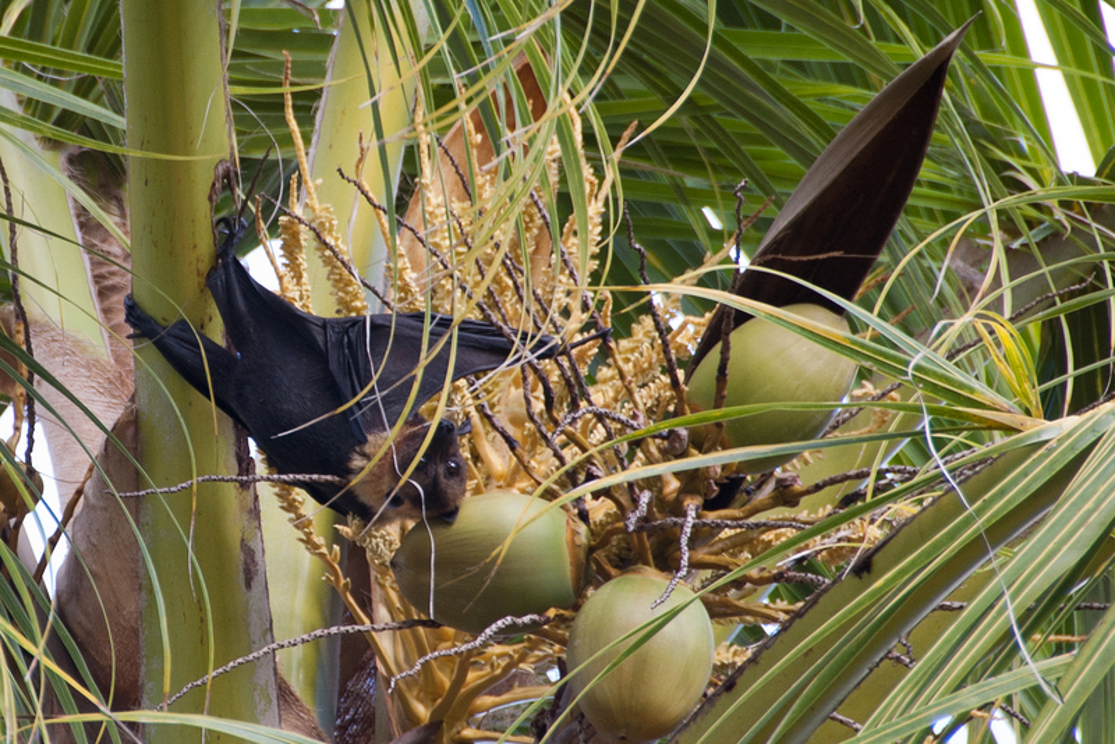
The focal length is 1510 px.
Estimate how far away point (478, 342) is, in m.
1.246
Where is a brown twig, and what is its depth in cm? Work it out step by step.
Pixel: (300, 642)
Edges: (160, 707), (439, 623)
Size in pixels = √((439 − 160)² + (707 − 623)²) = 291 px
Actual size ≈ 21.0 cm
Depth = focal length × actual size ÷ size in pixels = 1510 × 21.0 ÷ 291 = 109.0 cm
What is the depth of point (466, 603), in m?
1.141
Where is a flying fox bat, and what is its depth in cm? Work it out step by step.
Pixel: (335, 375)
Edges: (126, 308), (456, 434)
Size in pixels = √((456 − 126)² + (434 − 308)²) = 353 px
Actual size ≈ 28.7 cm
Depth = focal length × actual size ÷ size in pixels = 1510 × 28.7 ÷ 353 = 122.8 cm
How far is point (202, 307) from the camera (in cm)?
123.2
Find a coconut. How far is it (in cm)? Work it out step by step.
Pixel: (492, 562)
Edges: (395, 577), (584, 545)
Size in pixels = √((584 − 395)² + (577 − 545)²) = 192 px
Actual size ≈ 14.4 cm
Depth = focal length × actual size ÷ size in pixels = 1510 × 14.4 ÷ 192 = 113.2 cm
